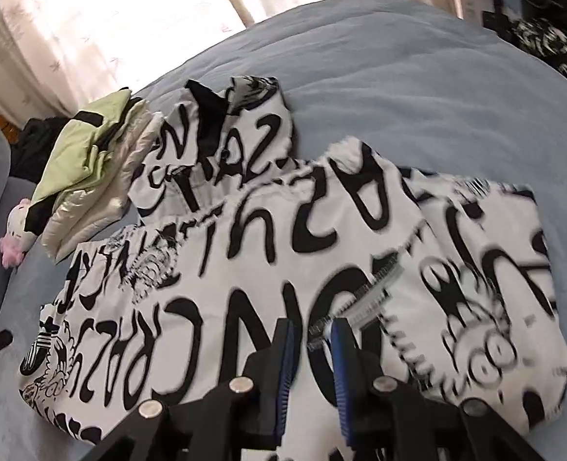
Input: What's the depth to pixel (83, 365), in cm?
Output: ~29.0 centimetres
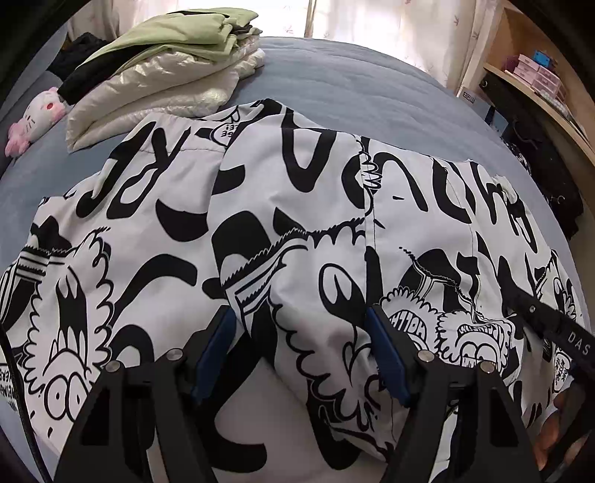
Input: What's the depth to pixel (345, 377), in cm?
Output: ~8.6 centimetres
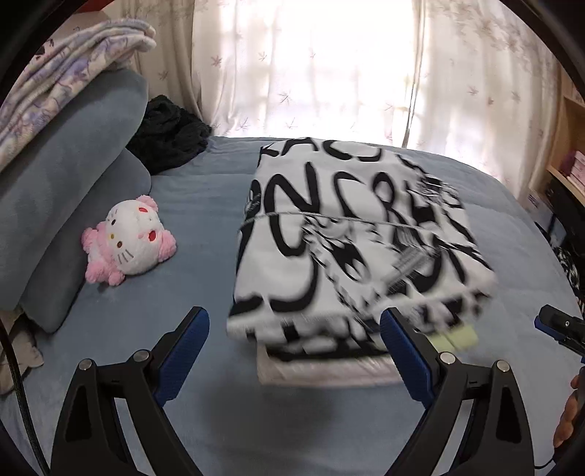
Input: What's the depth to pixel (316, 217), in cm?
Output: ~22.9 centimetres
